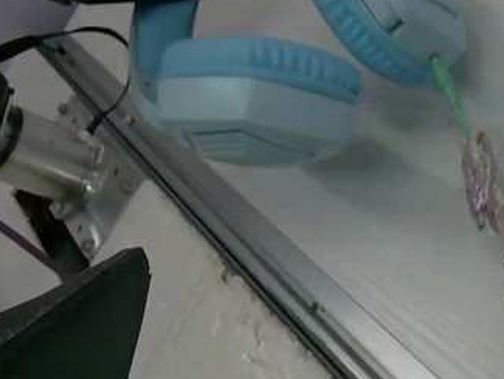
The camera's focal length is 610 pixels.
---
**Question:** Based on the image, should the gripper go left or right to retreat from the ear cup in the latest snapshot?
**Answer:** Left

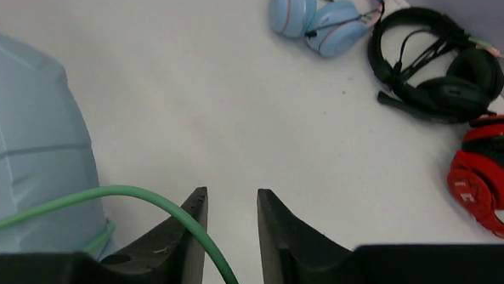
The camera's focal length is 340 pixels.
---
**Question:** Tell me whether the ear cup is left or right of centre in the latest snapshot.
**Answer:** Right

